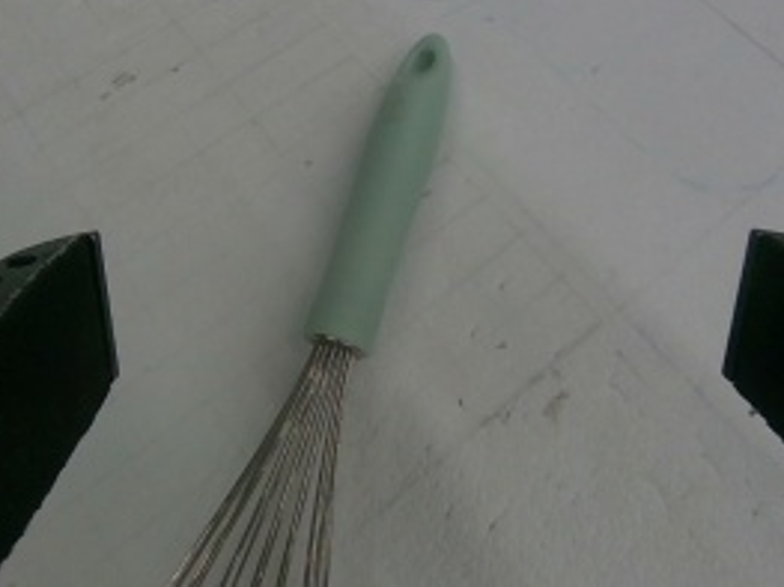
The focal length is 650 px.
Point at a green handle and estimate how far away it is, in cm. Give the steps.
Pixel: (394, 165)
Edge pixels: (356, 181), (419, 202)
Span in the image = sqrt((419 - 356)^2 + (202 - 181)^2) = 66 px
Real span: about 2.2 cm
Distance = focal length * real span / span in the image = 650 * 2.2 / 66 = 21.7 cm
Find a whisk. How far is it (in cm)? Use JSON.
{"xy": [272, 519], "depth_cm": 19.2}
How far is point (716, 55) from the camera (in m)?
0.251
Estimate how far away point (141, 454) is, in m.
0.200
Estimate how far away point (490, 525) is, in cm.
19.0
